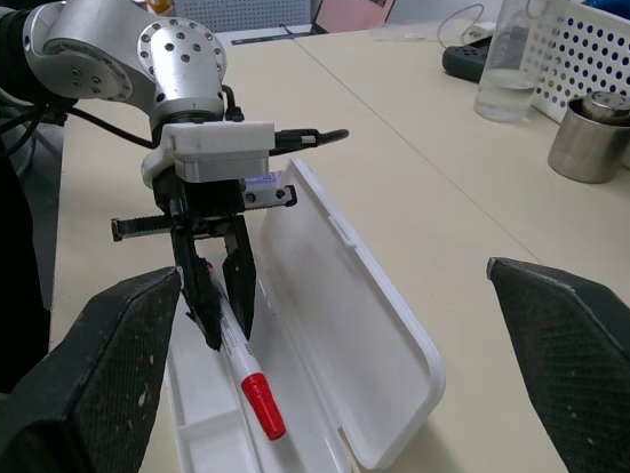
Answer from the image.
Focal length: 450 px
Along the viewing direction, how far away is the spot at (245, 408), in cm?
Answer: Approx. 27.1 cm.
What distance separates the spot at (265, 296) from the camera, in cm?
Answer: Approx. 34.3 cm.
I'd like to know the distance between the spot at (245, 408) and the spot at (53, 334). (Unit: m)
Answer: Approx. 0.154 m.
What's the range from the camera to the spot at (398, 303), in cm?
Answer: Approx. 21.5 cm.
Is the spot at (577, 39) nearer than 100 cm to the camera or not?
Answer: Yes.
